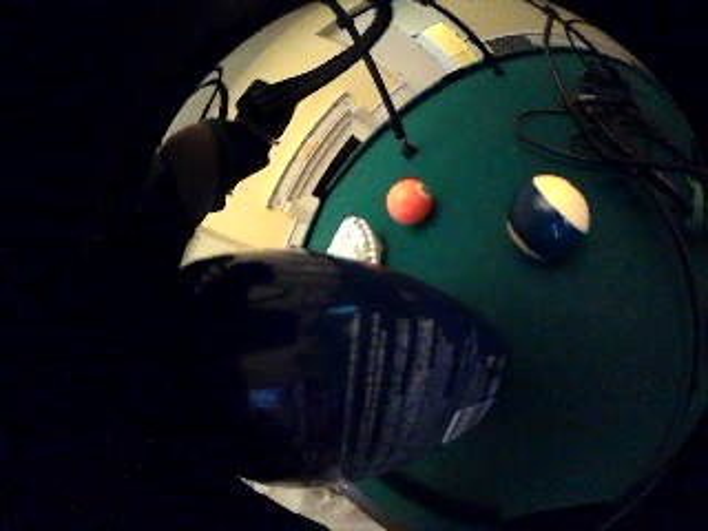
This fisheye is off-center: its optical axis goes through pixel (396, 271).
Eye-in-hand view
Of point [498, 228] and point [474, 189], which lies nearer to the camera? Point [498, 228].
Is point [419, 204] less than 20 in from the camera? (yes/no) Yes.
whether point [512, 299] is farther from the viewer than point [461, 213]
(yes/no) No.
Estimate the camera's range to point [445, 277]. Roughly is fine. About 7 in.
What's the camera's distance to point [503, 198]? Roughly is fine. About 6 in.
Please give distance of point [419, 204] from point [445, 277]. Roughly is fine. About 4 in.
